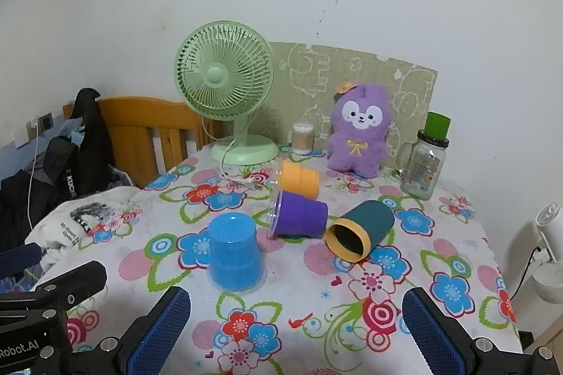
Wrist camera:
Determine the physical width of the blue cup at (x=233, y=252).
About 60 mm.
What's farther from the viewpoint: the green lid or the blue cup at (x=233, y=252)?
The green lid, by depth.
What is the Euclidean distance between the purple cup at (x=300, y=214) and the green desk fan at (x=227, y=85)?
That's roughly 297 mm.
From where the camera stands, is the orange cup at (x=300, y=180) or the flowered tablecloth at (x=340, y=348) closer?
I'd say the flowered tablecloth.
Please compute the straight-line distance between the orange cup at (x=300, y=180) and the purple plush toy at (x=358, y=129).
~204 mm
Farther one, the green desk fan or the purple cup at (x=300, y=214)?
My answer is the green desk fan.
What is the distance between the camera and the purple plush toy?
I'd estimate 528 mm.
